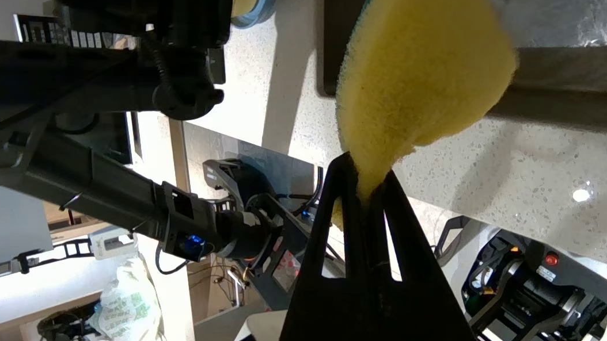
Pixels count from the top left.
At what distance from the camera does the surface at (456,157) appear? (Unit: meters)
I'd say 0.350 m.
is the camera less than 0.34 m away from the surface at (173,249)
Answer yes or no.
No.
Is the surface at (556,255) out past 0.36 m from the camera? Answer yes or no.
Yes.
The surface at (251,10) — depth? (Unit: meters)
0.599 m or so.
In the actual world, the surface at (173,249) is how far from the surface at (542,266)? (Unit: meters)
Straight line: 0.848 m.
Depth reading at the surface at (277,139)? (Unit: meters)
Somewhere near 0.630 m.
